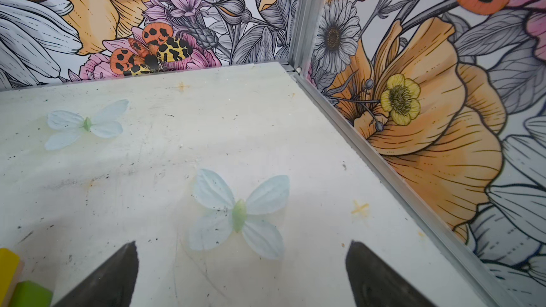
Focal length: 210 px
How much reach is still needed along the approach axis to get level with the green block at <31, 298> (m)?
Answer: 0.016
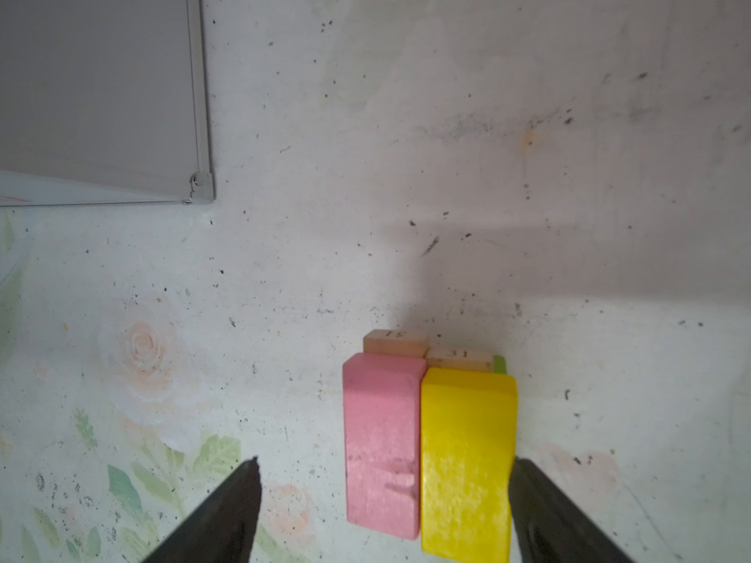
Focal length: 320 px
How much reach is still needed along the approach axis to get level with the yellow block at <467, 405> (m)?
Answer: 0.014
